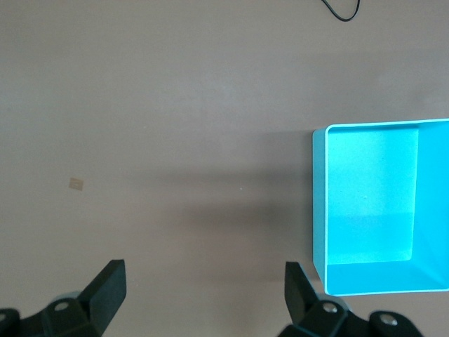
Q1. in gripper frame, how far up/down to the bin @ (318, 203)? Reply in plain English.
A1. The gripper's vertical error to the bin @ (318, 203), expressed in its own frame, is 0.051 metres down.

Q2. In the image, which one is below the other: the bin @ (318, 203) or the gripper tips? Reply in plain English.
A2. In the image, the gripper tips are below the bin @ (318, 203).

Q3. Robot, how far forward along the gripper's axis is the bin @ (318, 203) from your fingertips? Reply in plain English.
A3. The fingertips would come level with the bin @ (318, 203) after a forward move of 0.365 metres.

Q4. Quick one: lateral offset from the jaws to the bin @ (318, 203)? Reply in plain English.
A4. The lateral shift required before the jaws line up with the bin @ (318, 203) is 0.197 metres to the right.

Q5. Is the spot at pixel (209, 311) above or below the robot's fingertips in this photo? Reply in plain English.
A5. The spot at pixel (209, 311) appears below the robot's fingertips in the photo.

